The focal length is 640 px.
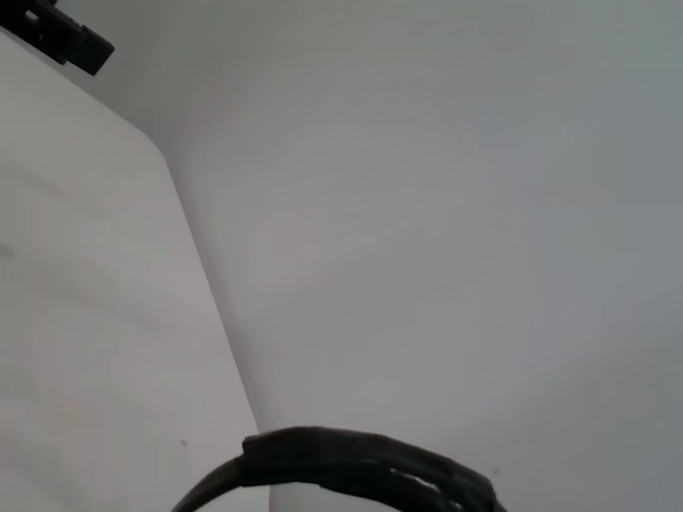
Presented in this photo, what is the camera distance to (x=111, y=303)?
0.451 meters

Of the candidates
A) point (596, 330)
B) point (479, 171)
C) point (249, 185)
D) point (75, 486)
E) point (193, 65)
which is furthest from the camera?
point (193, 65)

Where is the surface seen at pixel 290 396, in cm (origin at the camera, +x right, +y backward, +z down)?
(-4.8, -53.7, 11.5)

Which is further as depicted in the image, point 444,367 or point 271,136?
point 271,136

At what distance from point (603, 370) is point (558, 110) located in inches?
8.14

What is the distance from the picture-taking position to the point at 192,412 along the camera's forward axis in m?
0.456

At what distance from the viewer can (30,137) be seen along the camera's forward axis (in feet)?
1.638

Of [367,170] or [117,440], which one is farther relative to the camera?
[367,170]

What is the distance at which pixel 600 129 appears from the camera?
484 millimetres

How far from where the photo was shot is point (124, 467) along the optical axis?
363 millimetres

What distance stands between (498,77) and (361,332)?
244mm

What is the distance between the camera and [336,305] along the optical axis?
21.53 inches

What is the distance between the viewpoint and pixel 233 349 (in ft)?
1.918

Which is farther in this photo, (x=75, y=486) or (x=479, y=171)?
(x=479, y=171)

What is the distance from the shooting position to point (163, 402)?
43.3 centimetres

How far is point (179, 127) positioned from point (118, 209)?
232mm

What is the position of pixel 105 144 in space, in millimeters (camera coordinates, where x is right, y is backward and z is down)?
(-228, -611, -106)

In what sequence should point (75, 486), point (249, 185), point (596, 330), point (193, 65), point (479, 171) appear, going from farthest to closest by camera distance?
point (193, 65) > point (249, 185) > point (479, 171) > point (596, 330) > point (75, 486)

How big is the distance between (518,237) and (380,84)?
0.220 meters

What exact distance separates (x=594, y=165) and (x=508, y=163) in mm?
65

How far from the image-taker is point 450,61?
58.1cm

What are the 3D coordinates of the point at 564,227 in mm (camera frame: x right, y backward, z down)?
(156, -471, -22)

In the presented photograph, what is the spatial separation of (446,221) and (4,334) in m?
0.323
